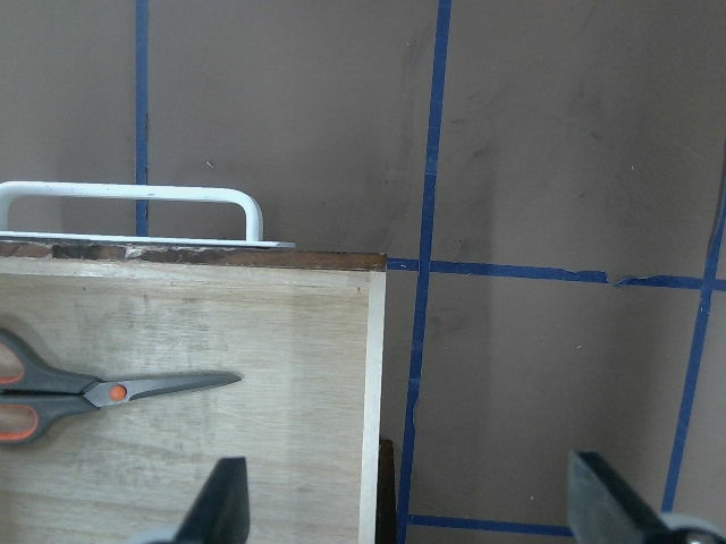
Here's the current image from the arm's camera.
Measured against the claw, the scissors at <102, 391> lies left.
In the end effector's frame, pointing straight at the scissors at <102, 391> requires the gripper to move down.
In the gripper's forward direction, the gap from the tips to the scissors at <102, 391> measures 17.8 centimeters.
